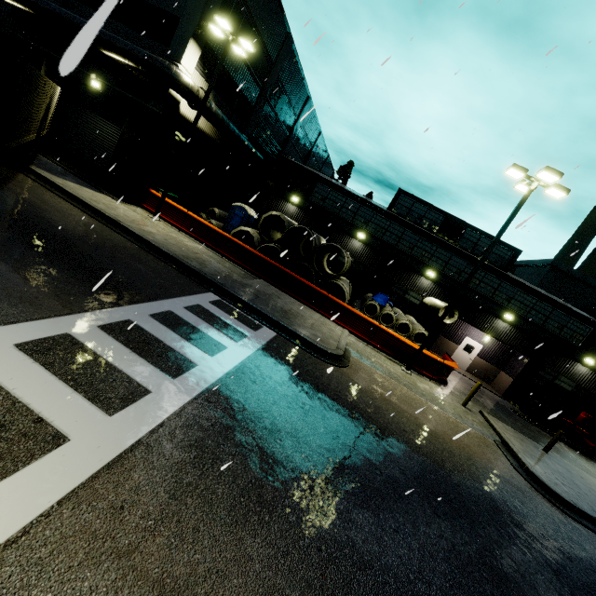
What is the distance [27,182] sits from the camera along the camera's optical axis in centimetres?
1136

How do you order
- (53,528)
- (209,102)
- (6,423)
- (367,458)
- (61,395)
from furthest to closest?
1. (209,102)
2. (367,458)
3. (61,395)
4. (6,423)
5. (53,528)

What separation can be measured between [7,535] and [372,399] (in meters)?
8.51

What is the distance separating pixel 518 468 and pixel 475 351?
50.8 feet

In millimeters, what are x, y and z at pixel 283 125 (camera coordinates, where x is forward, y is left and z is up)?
(27969, 1355, 16213)

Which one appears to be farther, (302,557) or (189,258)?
(189,258)

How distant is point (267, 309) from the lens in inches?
452

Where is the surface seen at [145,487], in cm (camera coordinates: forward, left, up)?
(350, 179, -223)

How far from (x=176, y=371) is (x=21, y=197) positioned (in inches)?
356

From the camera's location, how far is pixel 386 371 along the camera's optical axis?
42.2 feet

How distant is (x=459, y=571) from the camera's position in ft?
15.8

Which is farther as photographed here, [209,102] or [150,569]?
[209,102]

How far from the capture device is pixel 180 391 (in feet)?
17.3

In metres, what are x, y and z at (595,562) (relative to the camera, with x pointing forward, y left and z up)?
(7.35, -7.34, -6.51)

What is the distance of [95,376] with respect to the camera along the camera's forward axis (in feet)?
15.1

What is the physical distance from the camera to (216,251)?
53.7 feet

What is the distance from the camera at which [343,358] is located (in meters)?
11.5

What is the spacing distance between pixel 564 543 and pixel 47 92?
73.3 ft

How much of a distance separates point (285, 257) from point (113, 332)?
1236 centimetres

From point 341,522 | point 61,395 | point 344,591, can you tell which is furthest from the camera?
point 341,522

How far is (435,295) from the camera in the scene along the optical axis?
22.5 metres

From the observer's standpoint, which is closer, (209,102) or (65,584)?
(65,584)

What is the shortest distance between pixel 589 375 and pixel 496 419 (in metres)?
12.5
